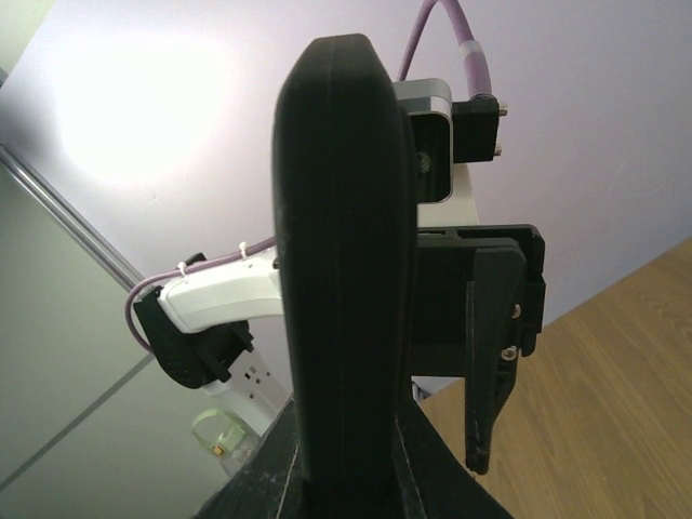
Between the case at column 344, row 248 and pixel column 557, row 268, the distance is 0.778 meters.
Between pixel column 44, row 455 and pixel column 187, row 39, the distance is 1.098 meters.
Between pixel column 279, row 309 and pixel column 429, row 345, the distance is 0.198 meters.
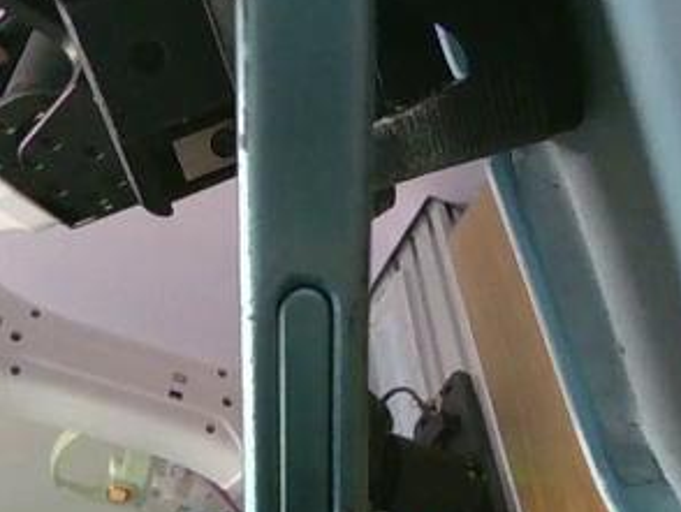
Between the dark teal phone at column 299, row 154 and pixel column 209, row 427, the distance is 0.456 meters.
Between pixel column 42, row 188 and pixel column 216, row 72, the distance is 0.160 meters.
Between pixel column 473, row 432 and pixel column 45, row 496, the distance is 0.653 meters.
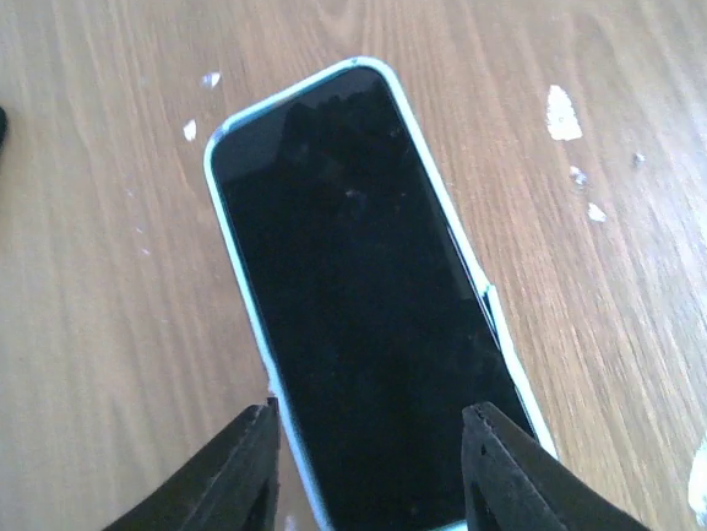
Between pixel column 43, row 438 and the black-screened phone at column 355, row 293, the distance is 0.154 meters.
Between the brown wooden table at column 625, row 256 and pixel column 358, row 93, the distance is 0.099 meters.
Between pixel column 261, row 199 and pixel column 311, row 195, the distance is 0.019 meters.
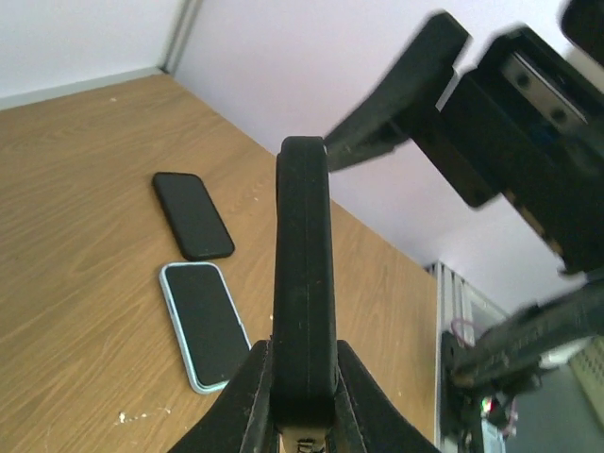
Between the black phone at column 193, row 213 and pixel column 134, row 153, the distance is 0.136 meters.
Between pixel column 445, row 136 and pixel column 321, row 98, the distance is 0.580 meters.
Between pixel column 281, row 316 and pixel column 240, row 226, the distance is 0.495 meters.
